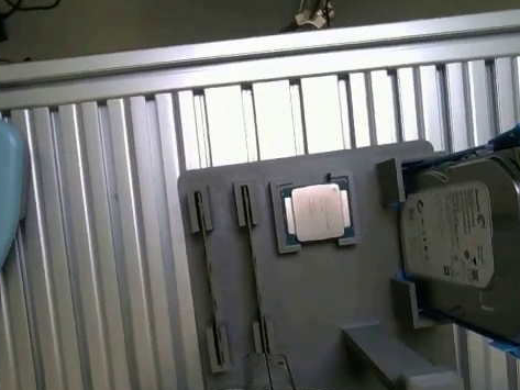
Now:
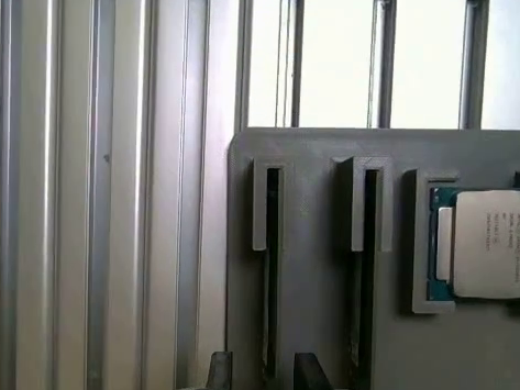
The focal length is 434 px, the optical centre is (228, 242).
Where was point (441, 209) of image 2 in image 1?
[285, 199]
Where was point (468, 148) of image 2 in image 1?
[296, 166]
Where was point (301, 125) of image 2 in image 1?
[213, 165]
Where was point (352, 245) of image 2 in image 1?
[239, 223]
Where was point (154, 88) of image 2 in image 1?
[135, 156]
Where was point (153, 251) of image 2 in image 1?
[146, 241]
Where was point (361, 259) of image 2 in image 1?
[250, 230]
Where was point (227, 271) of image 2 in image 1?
[186, 246]
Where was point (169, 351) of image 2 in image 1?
[162, 292]
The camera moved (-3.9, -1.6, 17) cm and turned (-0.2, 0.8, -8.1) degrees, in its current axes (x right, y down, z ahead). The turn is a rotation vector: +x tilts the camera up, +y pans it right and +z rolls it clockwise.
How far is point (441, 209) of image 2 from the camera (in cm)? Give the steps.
In image 1: (285, 199)
Lens distortion: small
With the camera's turn undone = (285, 199) rotated by (0.2, -0.8, 8.1) degrees = (284, 206)
Parallax in x = 284 - 441 = -157 px
Pixels from centre = 284 - 228 = 56 px
Depth = (focal length * move right - pixels from centre * move ahead) / parallax = (434 * (-3.9) - 56 * 17) / (-157) = (-1692.6 - 952) / (-157) = -2644.6 / (-157) = 16.8 cm
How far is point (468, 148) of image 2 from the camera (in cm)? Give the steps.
In image 1: (296, 166)
Lens distortion: small
With the camera's turn undone = (296, 166) rotated by (0.2, -0.8, 8.1) degrees = (300, 175)
Parallax in x = 300 - 468 = -168 px
Pixels from centre = 300 - 228 = 72 px
Depth = (focal length * move right - pixels from centre * move ahead) / parallax = (434 * (-3.9) - 72 * 17) / (-168) = (-1692.6 - 1224) / (-168) = -2916.6 / (-168) = 17.4 cm
